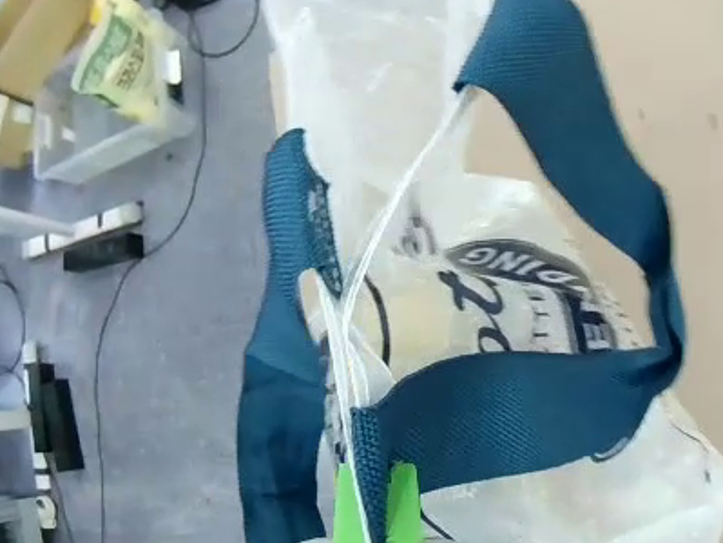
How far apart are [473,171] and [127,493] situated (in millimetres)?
1698

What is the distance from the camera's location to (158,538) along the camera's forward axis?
176.4 cm

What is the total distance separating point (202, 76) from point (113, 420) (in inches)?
41.83

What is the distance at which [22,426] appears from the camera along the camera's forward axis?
2010 mm

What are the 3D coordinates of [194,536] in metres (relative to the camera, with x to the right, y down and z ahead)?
(-0.476, 0.740, 1.708)

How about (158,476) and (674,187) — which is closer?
(674,187)

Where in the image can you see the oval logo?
[519,259]

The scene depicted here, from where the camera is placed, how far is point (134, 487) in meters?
1.819

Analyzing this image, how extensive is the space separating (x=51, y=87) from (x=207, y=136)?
652 mm

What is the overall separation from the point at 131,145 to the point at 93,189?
11.05 inches

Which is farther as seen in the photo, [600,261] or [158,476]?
[158,476]

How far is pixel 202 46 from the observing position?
6.092ft

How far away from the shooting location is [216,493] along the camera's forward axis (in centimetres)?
168.4

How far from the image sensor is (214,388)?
5.622 feet

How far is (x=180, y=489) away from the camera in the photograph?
1.742 m

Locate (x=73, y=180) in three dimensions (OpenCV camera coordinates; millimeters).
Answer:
(-924, -300, 1964)

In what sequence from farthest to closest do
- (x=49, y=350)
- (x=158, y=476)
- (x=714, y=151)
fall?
(x=49, y=350)
(x=158, y=476)
(x=714, y=151)

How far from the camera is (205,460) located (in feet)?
5.607
